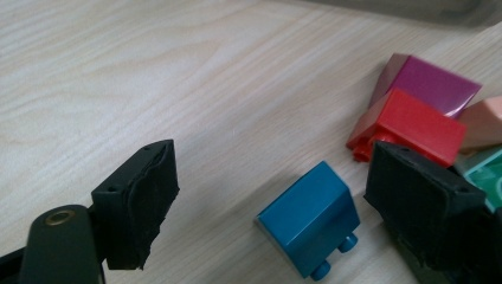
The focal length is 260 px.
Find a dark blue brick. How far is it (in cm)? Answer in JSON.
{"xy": [310, 218], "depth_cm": 9.4}
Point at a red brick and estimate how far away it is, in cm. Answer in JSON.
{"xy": [409, 124], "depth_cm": 9.9}
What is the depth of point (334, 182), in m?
0.098
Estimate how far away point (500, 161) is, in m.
0.114
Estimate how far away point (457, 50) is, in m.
0.151
